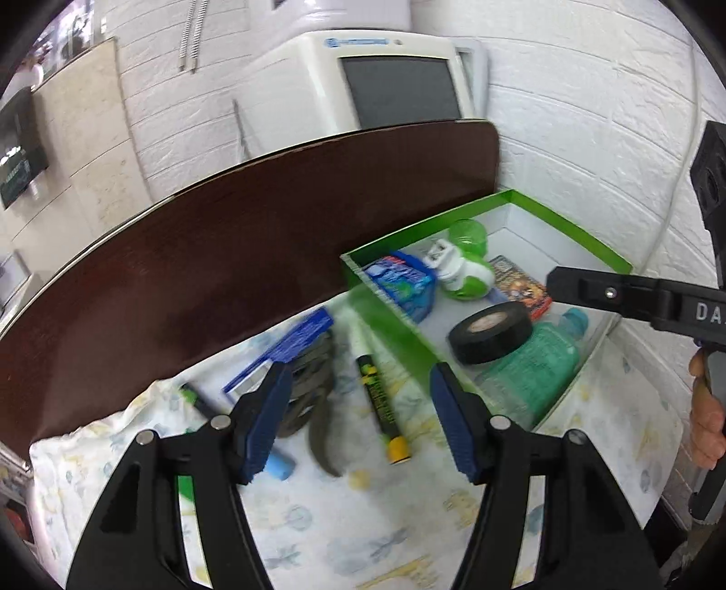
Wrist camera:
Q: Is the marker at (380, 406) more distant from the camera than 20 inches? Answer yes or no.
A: No
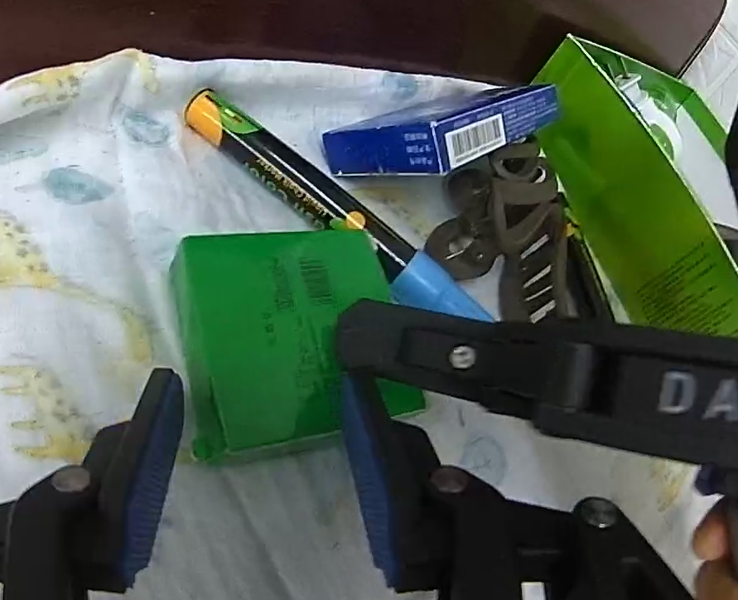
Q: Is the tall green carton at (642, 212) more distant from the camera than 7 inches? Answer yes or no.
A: Yes
